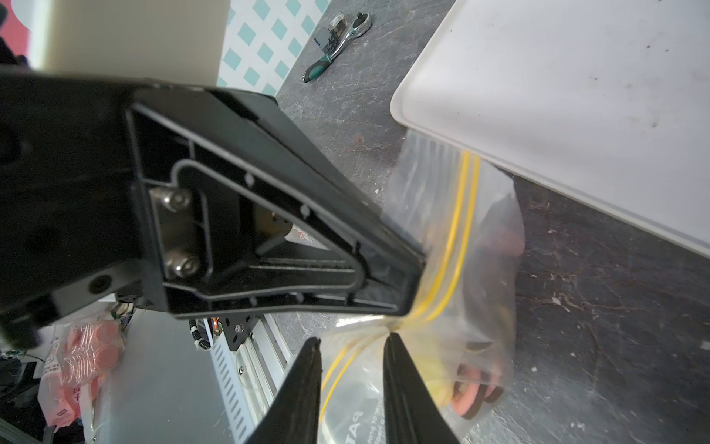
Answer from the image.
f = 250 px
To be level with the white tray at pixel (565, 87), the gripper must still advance 177 millimeters.
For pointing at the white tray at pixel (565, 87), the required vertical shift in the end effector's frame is up.
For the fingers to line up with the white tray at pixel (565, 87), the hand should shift 186 millimeters to the right.
